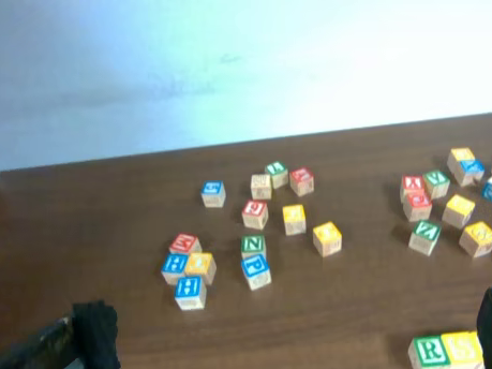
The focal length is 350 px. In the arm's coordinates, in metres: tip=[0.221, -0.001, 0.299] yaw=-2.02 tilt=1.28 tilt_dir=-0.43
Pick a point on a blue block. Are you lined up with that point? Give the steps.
Blue block: at (255, 264)
Where the gripper would land if lowered straight down: below the picture
Error right in the picture ≈ -0.060 m
Error up in the picture ≈ 0.226 m
Picture right, in the arm's axes = (cos(yaw), sin(yaw)) = (cos(-2.02), sin(-2.02)) = (-0.434, -0.901)
Picture up, in the arm's axes = (-sin(yaw), cos(yaw)) = (0.901, -0.434)
Move = error right × picture right + error up × picture up = -0.060 × (-0.434, -0.901) + 0.226 × (0.901, -0.434) = (0.230, -0.044) m
Goal = tip + move = (0.221, -0.001) + (0.230, -0.044) = (0.451, -0.045) m
Distance to move = √(0.230² + (-0.044)²) = 0.234 m
Lined up (within 0.02 m)? 0.234 ≥ 0.02, so no
